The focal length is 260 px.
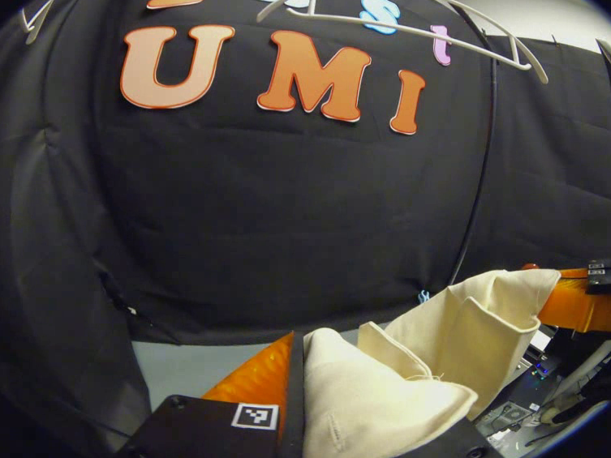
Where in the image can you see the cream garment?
(430, 359)

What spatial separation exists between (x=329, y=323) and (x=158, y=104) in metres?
1.092

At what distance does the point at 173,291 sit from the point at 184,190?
1.293 ft

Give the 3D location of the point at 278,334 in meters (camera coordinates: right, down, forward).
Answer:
(-0.105, 0.470, 0.938)

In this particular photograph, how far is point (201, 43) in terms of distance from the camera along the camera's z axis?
0.502 metres

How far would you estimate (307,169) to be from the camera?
76.6 cm

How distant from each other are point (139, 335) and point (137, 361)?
0.531ft

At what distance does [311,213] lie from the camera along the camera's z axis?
0.822 meters

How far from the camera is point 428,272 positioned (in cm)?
101.0

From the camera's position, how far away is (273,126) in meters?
0.684

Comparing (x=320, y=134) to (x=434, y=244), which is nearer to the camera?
(x=320, y=134)

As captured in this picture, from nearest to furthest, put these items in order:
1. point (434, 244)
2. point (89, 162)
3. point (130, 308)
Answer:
point (89, 162), point (130, 308), point (434, 244)

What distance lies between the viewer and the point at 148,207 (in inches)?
26.33

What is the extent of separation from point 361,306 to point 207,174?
0.831 m

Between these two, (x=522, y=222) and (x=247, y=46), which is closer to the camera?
(x=247, y=46)

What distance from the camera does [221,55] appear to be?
545mm

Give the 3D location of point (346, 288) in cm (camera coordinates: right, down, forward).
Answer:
(15.7, 26.2, 97.6)

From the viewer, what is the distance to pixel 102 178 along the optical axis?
0.594m
